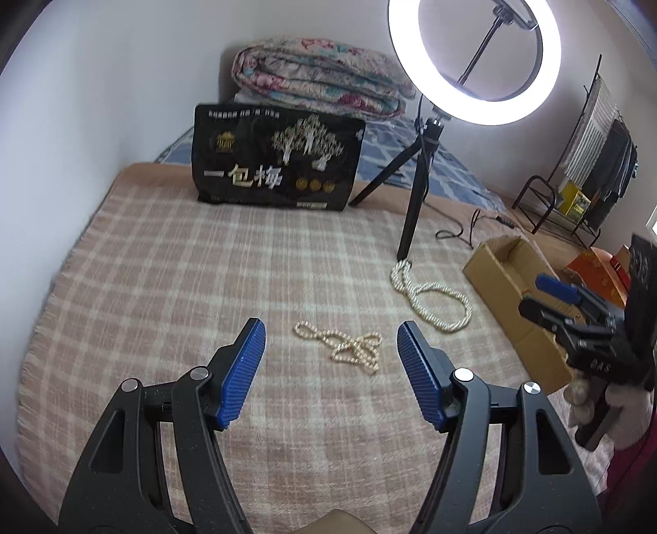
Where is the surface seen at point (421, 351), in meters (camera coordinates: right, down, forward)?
(0.034, 0.034, 0.086)

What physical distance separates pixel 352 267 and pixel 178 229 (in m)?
0.234

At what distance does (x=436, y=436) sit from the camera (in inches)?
7.20

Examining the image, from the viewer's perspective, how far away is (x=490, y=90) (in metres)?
0.226

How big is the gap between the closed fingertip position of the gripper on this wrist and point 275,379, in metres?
0.108

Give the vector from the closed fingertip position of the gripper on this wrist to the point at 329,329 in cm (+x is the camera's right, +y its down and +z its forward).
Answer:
(0.0, 3.5, 11.7)

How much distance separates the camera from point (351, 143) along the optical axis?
326mm

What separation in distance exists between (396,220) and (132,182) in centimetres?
46.2

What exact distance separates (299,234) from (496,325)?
0.310m

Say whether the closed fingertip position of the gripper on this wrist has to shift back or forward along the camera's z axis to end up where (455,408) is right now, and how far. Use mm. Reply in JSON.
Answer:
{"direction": "back", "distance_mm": 70}

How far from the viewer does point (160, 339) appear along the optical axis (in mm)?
188

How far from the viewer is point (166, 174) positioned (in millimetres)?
354

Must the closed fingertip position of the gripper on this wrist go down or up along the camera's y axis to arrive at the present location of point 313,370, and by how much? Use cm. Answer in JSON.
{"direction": "down", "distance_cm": 6.5}

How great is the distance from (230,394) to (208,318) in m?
0.171

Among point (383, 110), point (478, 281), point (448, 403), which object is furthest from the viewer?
point (383, 110)

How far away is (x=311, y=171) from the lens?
339 mm

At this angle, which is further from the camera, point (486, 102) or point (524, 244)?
point (524, 244)

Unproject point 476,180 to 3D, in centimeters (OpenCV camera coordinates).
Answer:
(55.2, -29.8, 80.4)

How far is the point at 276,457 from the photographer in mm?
150

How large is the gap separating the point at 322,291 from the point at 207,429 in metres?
0.228

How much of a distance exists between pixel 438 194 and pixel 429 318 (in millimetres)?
411

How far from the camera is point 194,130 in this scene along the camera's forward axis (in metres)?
0.268

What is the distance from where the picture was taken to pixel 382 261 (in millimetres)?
339

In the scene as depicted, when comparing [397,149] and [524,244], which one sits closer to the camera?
[524,244]

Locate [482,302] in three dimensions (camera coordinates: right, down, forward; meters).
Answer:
(0.229, 0.064, 0.326)

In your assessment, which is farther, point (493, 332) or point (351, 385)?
point (493, 332)

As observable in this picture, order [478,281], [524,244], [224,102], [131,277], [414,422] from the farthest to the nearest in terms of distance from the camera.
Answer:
[224,102]
[524,244]
[478,281]
[131,277]
[414,422]
